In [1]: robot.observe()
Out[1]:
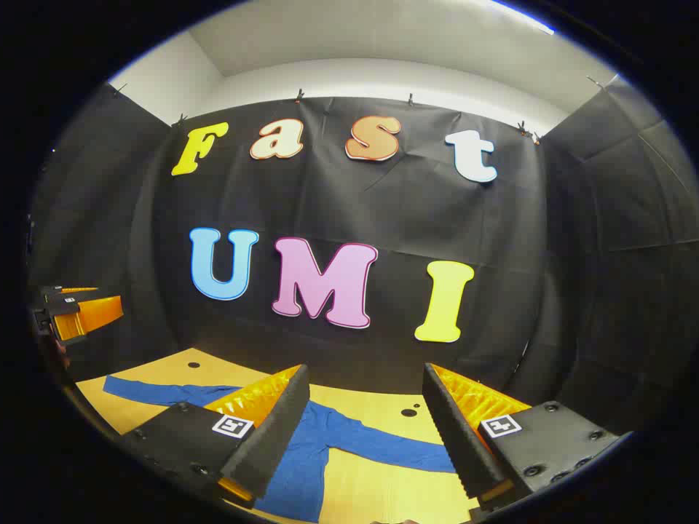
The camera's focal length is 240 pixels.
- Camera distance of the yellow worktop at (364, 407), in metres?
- It's about 0.643 m away.
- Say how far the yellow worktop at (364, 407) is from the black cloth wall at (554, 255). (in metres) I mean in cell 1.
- That's roughly 0.922 m.
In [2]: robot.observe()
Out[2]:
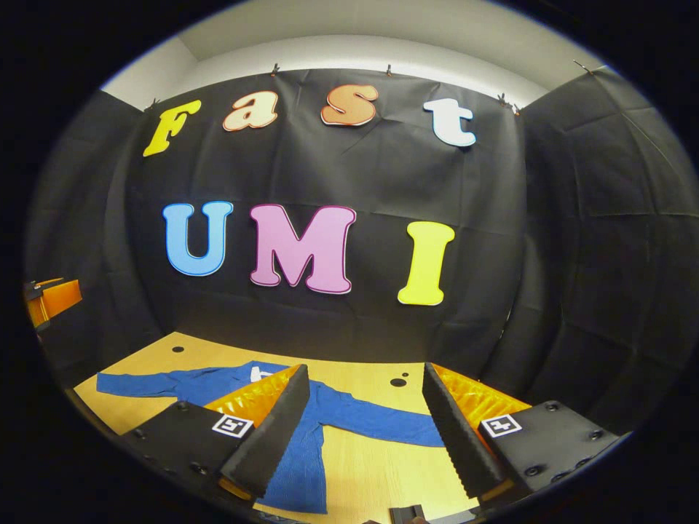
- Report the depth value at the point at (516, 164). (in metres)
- It's about 0.661 m away.
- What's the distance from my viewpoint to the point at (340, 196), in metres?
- 0.692 m, roughly.
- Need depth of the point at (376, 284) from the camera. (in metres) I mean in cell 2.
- 0.736 m or so.
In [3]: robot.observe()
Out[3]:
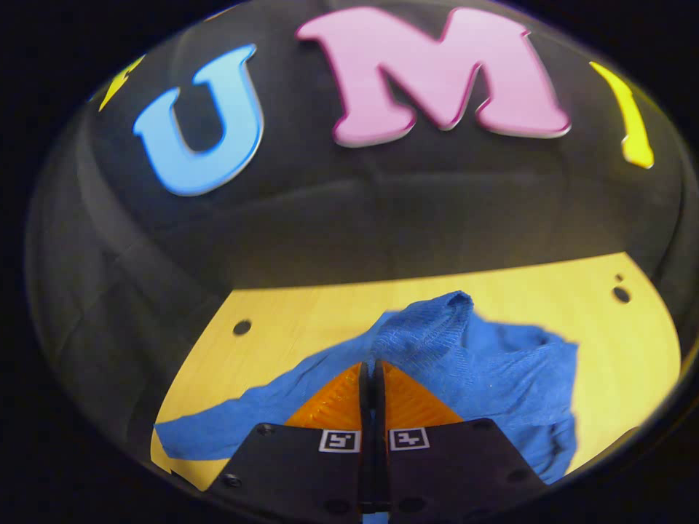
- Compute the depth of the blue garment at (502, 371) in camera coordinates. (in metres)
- Somewhere near 0.234 m.
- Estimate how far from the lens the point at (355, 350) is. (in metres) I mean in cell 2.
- That's 0.796 m.
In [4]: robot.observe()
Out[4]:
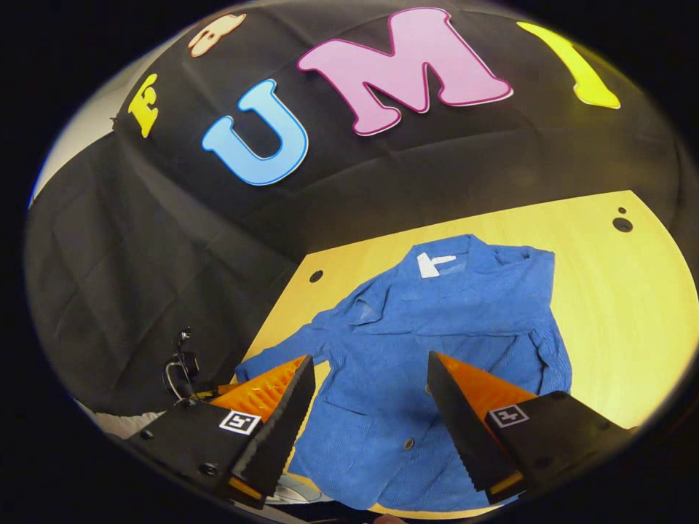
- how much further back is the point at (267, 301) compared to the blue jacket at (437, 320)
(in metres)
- 0.633 m, approximately.
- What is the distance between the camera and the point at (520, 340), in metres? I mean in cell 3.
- I'd say 0.265 m.
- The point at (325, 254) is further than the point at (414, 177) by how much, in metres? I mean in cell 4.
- Estimated 0.316 m.
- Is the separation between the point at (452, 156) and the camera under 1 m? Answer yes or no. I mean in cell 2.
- Yes
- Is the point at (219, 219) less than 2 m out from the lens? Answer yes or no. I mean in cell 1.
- Yes
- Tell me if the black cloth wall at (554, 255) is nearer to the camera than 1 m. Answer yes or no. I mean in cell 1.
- Yes
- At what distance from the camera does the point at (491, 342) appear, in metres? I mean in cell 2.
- Its depth is about 0.755 m.
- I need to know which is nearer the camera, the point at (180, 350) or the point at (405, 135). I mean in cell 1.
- That's the point at (405, 135).
